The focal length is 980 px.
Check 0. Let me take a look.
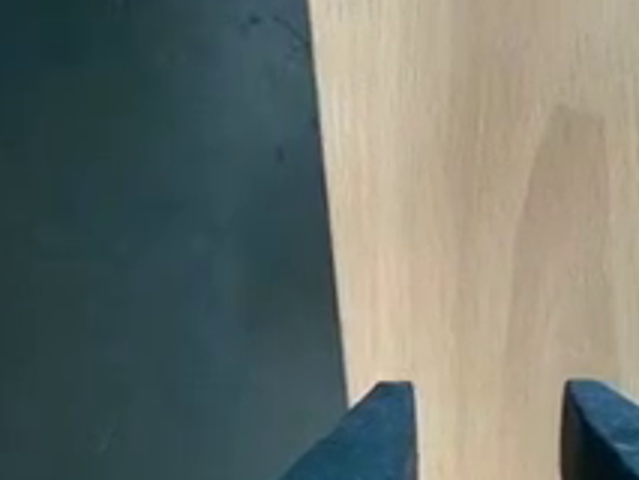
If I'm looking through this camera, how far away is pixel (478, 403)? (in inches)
Around 10.2 inches.
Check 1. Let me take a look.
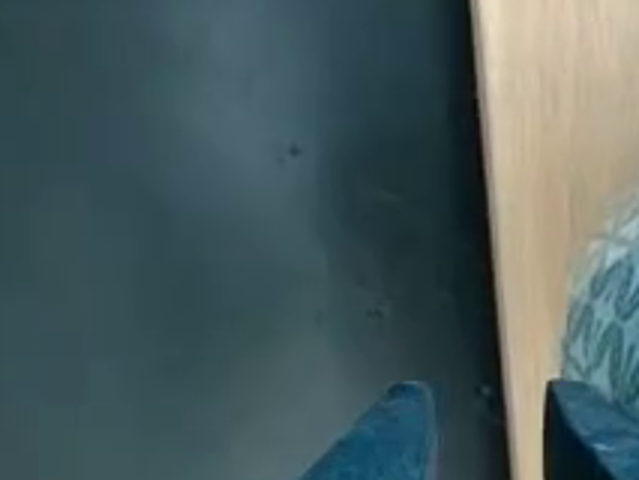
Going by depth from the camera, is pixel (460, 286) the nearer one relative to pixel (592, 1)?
no
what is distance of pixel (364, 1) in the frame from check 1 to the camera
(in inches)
Depth: 9.6 inches.
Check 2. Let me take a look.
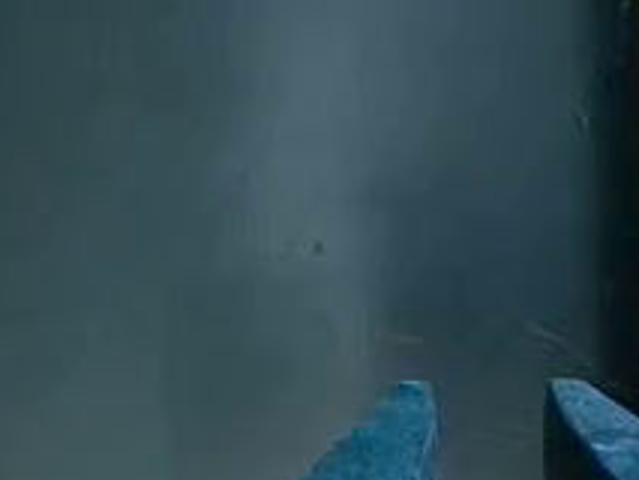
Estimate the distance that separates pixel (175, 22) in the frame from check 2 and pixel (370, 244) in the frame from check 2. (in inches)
About 3.1 inches.
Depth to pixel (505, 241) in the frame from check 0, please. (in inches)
9.9 inches.
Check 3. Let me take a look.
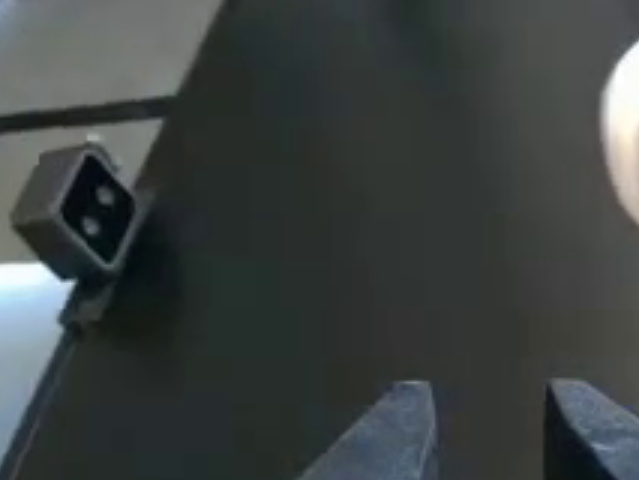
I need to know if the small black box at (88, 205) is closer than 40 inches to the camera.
yes
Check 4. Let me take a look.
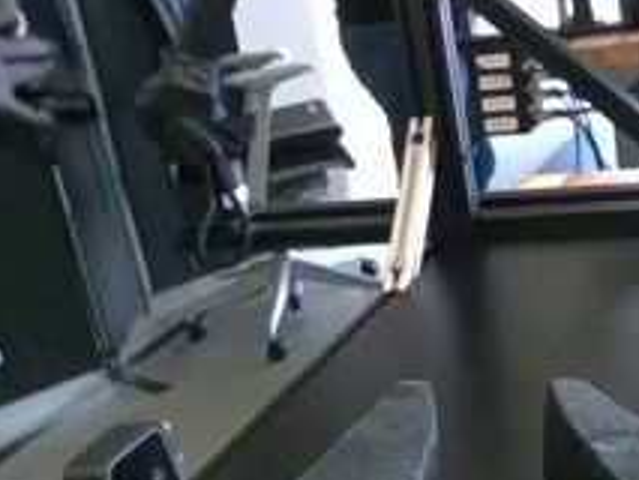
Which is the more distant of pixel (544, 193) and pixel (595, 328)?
My answer is pixel (544, 193).
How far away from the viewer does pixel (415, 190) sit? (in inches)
Somewhere near 24.7 inches.
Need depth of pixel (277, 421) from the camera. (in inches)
Close to 19.0 inches.
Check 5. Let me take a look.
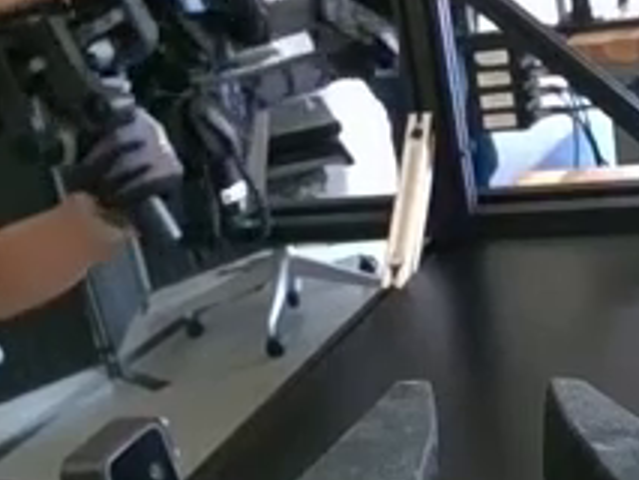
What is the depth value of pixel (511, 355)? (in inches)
19.5 inches or so.
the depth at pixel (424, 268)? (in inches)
24.9 inches, roughly.
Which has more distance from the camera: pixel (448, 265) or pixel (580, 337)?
The farther one is pixel (448, 265).
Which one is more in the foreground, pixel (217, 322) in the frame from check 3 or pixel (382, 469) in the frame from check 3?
Pixel (382, 469) in the frame from check 3 is in front.
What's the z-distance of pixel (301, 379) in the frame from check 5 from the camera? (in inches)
The camera is 20.3 inches from pixel (301, 379) in the frame from check 5.
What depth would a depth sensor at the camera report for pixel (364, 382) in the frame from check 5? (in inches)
Approximately 19.6 inches.
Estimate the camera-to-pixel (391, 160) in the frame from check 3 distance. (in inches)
It's about 17.1 inches away.
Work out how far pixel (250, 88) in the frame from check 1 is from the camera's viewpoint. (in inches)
I'd say 9.7 inches.
